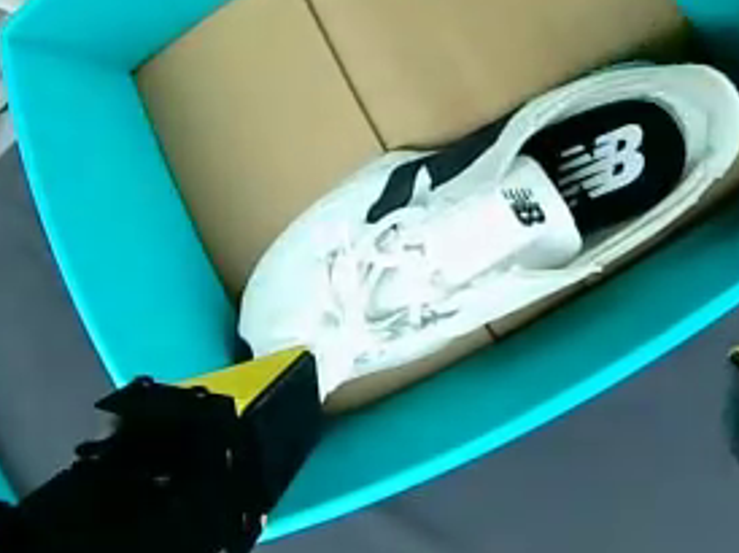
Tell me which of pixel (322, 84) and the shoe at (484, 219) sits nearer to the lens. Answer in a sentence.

Of pixel (322, 84) and the shoe at (484, 219), the lower depth value goes to the shoe at (484, 219).

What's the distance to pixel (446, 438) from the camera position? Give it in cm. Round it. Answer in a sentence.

From the viewpoint of this photo, pixel (446, 438) is 24 centimeters away.

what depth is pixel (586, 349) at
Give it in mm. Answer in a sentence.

The distance between the lens and pixel (586, 349) is 239 millimeters.

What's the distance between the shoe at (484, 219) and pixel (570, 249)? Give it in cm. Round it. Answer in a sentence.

Measured in 3D, the distance from the shoe at (484, 219) to pixel (570, 249) is 4 centimeters.

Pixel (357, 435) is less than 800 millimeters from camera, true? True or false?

True.

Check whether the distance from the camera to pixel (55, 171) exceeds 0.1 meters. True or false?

True.

